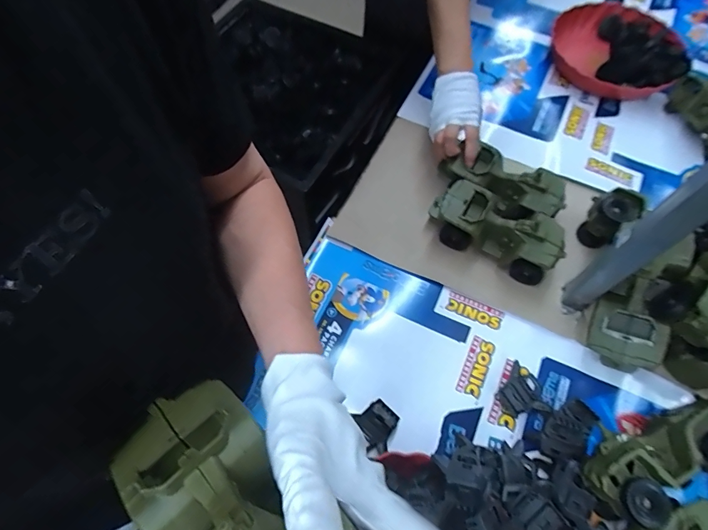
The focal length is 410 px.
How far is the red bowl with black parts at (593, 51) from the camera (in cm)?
79.3
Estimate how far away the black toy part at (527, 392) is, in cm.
52.6
